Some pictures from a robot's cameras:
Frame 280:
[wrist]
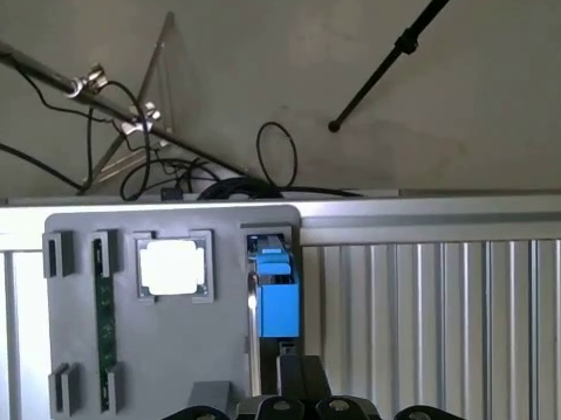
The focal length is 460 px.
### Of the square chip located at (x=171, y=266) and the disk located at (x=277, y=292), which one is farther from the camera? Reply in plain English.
It's the square chip.

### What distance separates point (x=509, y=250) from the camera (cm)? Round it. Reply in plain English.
Estimated at 39 cm.

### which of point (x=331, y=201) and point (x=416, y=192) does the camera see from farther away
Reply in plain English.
Point (x=416, y=192) lies farther out.

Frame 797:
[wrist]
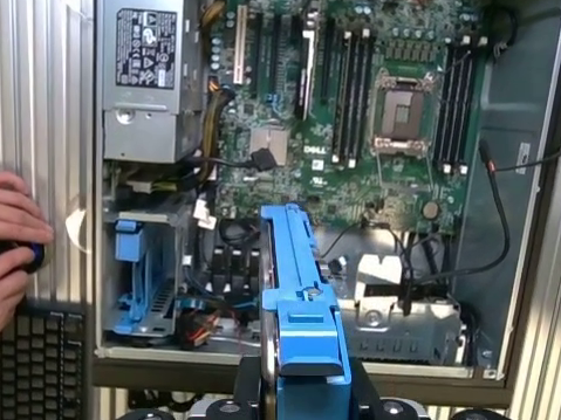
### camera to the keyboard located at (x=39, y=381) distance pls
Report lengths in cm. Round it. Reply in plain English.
Roughly 60 cm from the viewpoint.

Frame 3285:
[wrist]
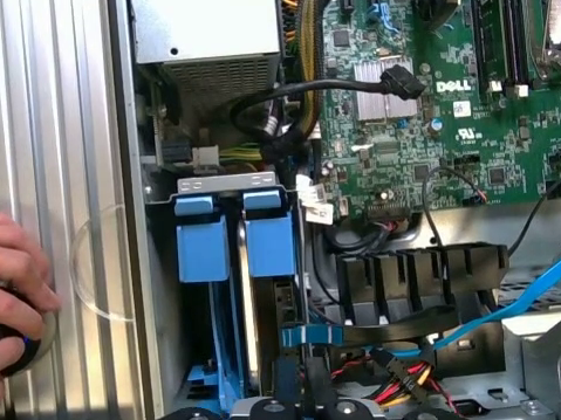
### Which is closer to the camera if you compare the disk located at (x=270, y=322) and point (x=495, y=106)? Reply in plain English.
The closer one is the disk located at (x=270, y=322).

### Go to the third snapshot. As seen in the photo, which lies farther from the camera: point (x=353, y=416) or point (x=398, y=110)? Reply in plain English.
I'd go with point (x=398, y=110).

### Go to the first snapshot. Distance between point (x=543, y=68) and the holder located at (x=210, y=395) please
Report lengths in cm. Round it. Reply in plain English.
About 131 cm.

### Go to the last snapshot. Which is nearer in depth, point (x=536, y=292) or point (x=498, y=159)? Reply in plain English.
It's point (x=536, y=292).

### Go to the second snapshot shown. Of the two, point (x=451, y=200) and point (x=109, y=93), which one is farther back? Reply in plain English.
Probably point (x=451, y=200).

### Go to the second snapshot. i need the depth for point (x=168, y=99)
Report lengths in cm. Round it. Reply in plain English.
It's 40 cm away.

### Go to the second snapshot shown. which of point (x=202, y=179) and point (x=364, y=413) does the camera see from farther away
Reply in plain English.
Looks like point (x=202, y=179).

